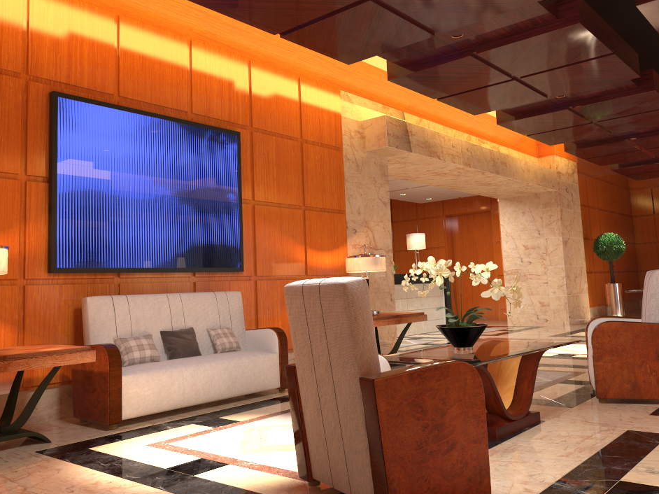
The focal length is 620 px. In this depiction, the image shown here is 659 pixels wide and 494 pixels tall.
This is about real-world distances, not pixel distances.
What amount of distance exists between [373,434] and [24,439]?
2.90m

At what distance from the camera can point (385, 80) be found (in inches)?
345

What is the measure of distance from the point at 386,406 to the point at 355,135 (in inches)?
240

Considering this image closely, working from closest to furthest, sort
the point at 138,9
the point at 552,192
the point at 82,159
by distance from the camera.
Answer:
the point at 82,159 → the point at 138,9 → the point at 552,192

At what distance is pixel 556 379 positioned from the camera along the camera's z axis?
230 inches

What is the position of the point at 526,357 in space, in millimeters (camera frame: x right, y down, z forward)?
(1333, 744, 4255)

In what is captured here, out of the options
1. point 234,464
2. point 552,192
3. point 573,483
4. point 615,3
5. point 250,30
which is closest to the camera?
point 573,483

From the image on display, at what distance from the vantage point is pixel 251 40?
22.1ft

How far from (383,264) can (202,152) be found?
2.33 meters

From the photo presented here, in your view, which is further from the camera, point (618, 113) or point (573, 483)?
point (618, 113)

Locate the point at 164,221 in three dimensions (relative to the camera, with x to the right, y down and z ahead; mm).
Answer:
(-1503, -233, 5606)

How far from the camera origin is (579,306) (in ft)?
43.1

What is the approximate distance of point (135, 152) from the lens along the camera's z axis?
5421 mm

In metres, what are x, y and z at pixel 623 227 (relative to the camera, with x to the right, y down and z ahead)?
(8.24, -0.56, 17.46)

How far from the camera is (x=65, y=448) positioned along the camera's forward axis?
3.90 metres

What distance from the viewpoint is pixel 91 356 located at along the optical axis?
4.12 m

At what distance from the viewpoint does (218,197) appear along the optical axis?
20.1 feet

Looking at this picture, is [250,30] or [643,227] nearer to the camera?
[250,30]

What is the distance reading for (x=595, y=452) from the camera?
133 inches

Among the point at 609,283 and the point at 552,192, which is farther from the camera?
the point at 609,283

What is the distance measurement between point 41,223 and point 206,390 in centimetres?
184

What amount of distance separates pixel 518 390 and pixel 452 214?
39.3ft

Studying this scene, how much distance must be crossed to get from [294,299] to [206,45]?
4230mm
